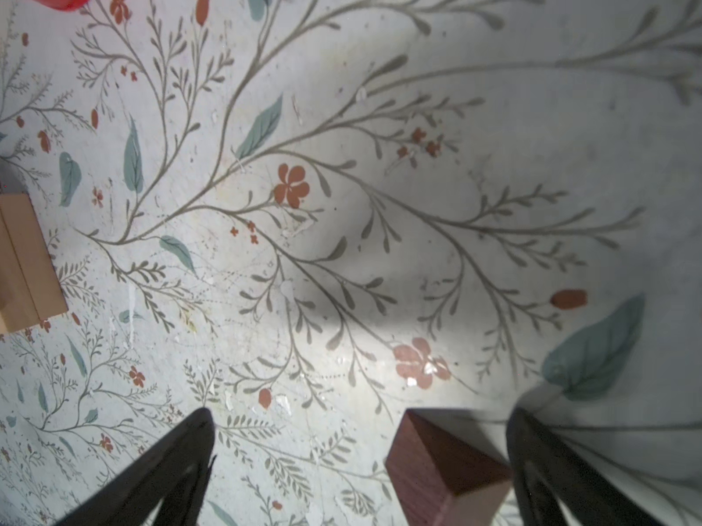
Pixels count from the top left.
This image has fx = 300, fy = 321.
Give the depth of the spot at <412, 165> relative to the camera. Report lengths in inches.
roughly 3.5 inches
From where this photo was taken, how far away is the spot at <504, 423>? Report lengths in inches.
roughly 3.8 inches
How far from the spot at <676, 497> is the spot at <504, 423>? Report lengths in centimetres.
roughly 4.4 centimetres
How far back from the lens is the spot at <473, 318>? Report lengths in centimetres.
roughly 9.2 centimetres
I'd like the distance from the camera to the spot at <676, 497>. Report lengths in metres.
roughly 0.079 metres
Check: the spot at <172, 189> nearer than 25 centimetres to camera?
yes
